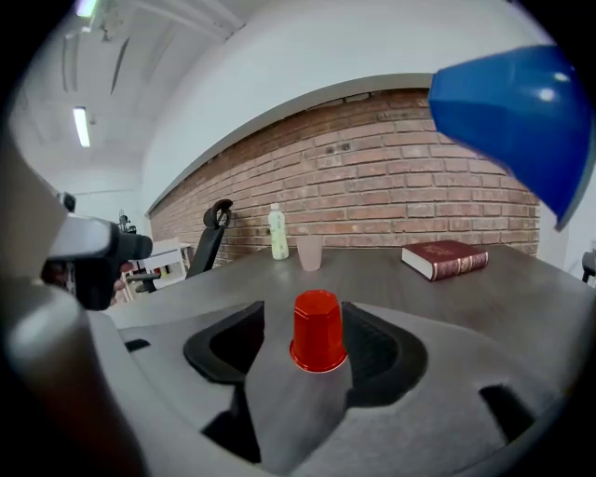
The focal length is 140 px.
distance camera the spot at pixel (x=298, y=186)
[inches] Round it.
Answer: Roughly 26 in from the viewpoint.
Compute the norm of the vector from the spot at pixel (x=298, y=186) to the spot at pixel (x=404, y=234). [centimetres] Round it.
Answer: ~52 cm
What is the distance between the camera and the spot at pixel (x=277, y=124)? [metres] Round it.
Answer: Depth: 0.66 m.
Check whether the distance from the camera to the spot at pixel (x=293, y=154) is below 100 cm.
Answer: yes
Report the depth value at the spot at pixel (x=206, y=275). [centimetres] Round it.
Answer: Roughly 43 cm.
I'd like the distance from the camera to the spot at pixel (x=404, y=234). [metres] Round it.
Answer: The camera is 0.49 m from the spot at pixel (x=404, y=234).
